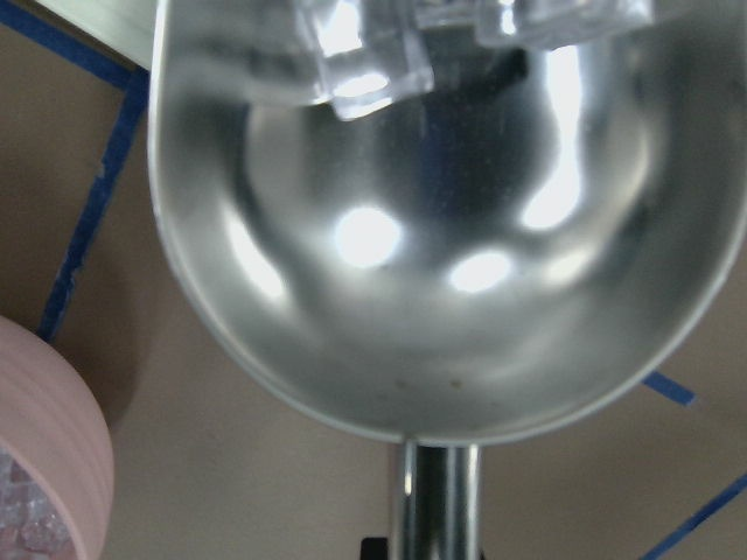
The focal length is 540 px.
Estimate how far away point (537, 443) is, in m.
0.316
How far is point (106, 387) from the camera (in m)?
0.305
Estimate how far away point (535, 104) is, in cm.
11.8
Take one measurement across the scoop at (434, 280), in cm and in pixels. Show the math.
Real size ~ 9.9 cm
Edge pixels: (179, 280), (724, 280)
Size in the image = 724 - 179 = 545 px
